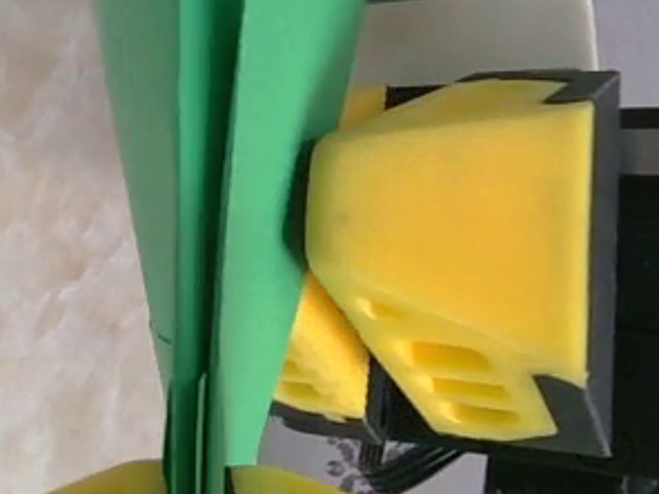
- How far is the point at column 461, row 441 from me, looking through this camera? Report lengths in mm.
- Close to 147 mm.
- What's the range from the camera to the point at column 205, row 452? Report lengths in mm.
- Roughly 79 mm.
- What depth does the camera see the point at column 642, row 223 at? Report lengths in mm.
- It's roughly 164 mm from the lens.
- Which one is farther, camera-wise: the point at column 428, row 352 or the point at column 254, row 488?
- Probably the point at column 428, row 352.
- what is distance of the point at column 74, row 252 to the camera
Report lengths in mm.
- That's 402 mm.
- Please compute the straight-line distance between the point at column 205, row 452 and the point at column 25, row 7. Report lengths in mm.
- Approximately 319 mm.
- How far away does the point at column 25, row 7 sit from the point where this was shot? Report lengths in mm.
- Close to 351 mm.
